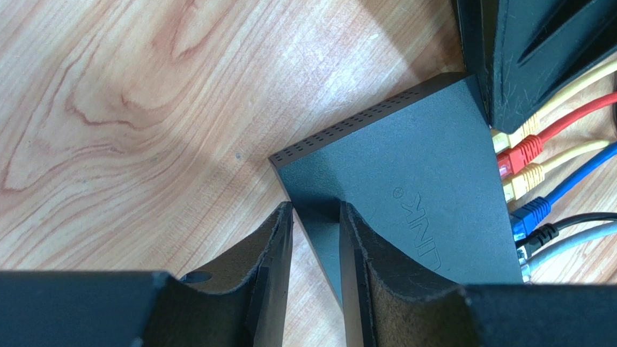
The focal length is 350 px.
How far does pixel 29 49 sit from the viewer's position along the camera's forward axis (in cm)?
12.9

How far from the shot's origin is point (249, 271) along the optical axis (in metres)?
0.078

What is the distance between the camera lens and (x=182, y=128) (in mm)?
150

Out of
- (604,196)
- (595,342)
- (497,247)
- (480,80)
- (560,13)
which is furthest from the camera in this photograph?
(604,196)

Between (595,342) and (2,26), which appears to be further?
(2,26)

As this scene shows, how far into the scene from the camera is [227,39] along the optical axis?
0.476 feet

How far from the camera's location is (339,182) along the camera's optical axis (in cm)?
14.7

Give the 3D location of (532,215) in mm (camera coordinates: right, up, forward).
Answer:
(129, -24, 196)

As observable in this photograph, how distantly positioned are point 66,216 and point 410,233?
15.0cm

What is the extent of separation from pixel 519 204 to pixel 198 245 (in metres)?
0.189

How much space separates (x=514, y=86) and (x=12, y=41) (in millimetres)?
194

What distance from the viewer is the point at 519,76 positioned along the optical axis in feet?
0.457

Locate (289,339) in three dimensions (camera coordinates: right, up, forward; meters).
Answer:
(-0.010, -0.091, 0.193)

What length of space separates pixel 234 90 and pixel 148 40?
38 millimetres

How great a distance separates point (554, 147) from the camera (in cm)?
20.9

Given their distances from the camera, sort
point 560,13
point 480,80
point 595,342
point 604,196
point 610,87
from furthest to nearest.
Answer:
point 604,196, point 610,87, point 480,80, point 560,13, point 595,342

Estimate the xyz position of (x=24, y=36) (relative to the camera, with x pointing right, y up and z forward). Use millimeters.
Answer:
(-103, 50, 127)

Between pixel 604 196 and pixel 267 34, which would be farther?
pixel 604 196

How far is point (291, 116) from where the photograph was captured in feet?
0.527

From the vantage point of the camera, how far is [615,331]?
2.9 cm

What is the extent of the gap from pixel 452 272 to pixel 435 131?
74 mm

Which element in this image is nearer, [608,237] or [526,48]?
[526,48]
